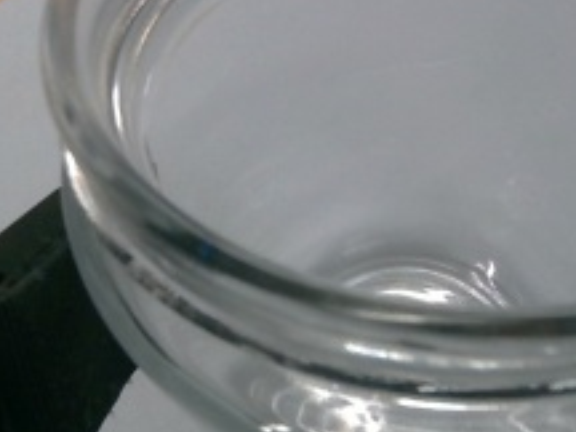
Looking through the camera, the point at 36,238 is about 8.0 centimetres away.
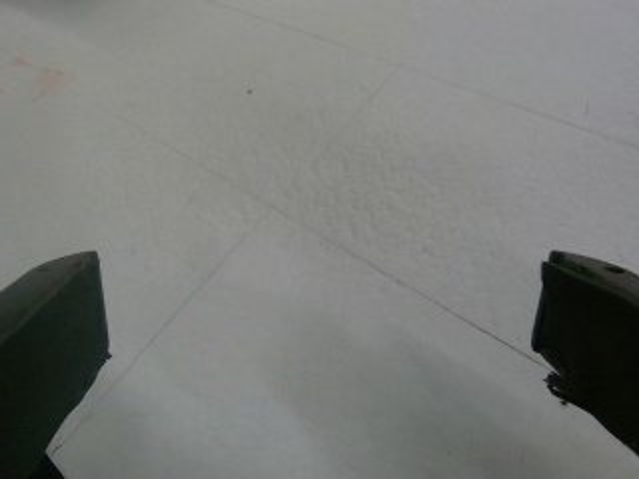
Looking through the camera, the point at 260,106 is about 19.7 centimetres away.
